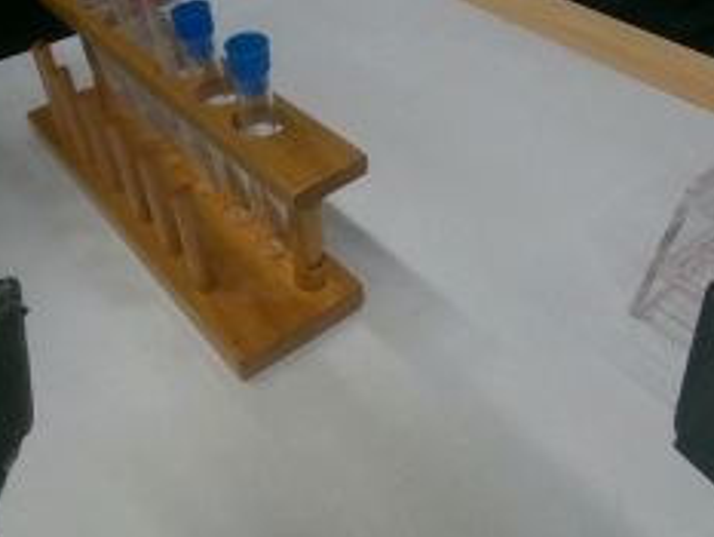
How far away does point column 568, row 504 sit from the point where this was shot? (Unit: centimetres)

24.9 centimetres

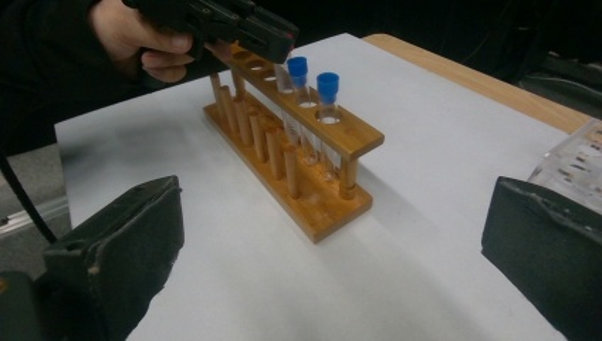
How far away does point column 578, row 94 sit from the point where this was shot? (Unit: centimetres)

153.6 centimetres

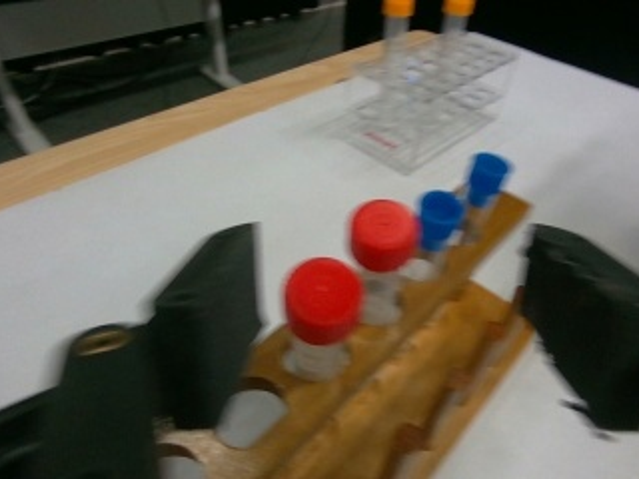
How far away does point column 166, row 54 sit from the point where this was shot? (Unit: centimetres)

207.1 centimetres

